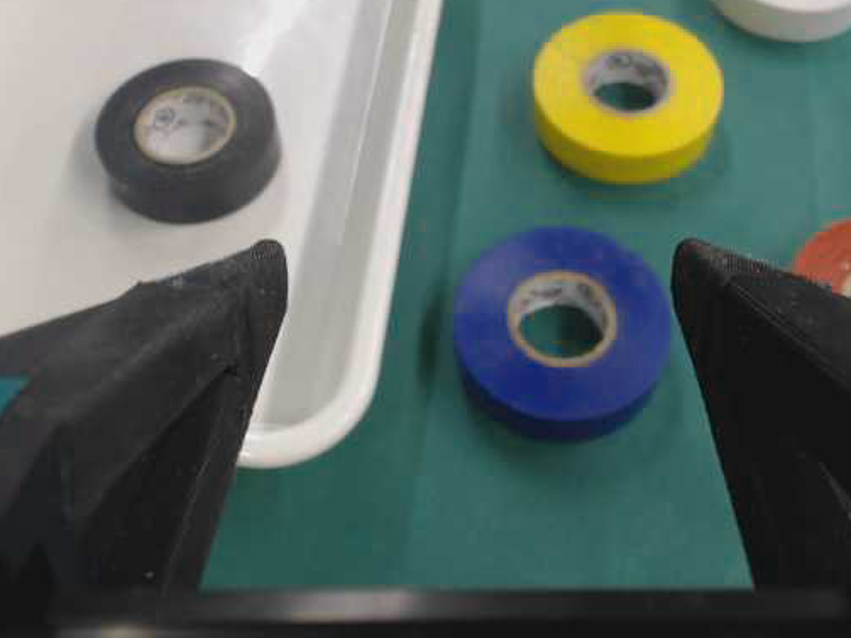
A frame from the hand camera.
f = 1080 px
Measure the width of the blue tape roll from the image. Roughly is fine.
About 3 inches
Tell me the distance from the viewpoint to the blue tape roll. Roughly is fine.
About 14 inches
